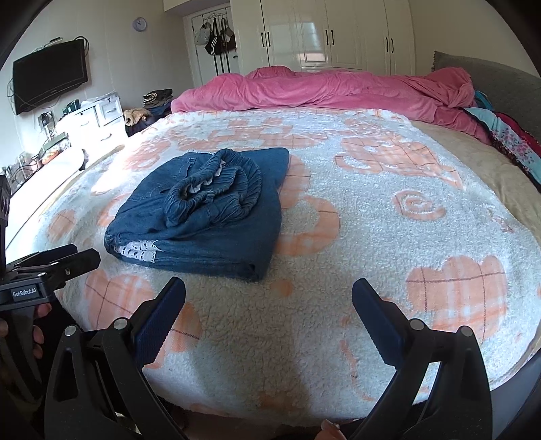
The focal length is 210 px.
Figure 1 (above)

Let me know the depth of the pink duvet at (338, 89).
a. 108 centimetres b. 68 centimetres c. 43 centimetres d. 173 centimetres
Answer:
b.
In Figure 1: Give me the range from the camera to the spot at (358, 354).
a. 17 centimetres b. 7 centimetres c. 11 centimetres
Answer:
c.
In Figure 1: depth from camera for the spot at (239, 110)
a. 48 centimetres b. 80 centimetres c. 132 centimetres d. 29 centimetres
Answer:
b.
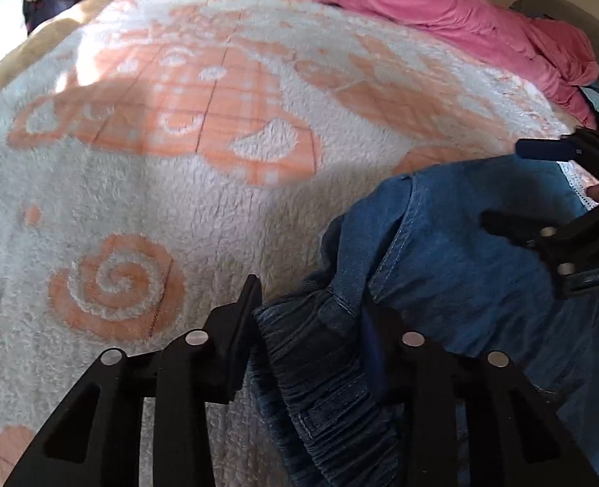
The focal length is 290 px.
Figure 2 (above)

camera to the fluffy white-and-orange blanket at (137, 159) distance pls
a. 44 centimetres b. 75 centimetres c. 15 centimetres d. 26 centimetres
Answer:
c.
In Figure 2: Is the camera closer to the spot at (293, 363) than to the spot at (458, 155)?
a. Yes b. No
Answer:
a.
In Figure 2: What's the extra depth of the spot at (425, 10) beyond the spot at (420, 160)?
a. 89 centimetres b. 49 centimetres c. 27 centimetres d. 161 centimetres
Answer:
c.
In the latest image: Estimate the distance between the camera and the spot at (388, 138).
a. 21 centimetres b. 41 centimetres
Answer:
a.
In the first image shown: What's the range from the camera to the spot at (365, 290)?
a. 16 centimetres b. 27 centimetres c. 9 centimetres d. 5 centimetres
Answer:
c.
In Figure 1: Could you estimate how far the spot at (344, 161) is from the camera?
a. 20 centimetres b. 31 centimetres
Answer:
b.
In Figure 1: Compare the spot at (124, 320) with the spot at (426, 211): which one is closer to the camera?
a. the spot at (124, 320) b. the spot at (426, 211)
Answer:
a.
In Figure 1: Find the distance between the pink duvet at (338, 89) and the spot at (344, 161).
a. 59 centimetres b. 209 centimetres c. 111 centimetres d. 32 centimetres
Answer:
a.
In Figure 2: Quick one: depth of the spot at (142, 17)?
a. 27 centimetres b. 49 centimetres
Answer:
a.
